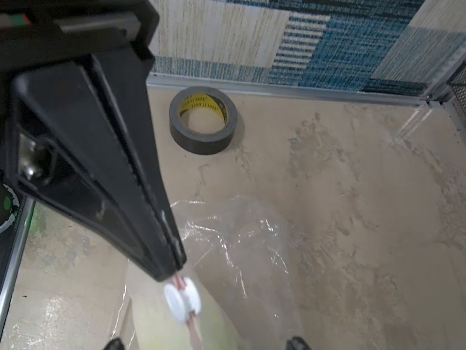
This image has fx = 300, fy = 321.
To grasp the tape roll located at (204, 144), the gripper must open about 10.4 cm.
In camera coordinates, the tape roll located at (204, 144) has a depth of 45.0 cm.
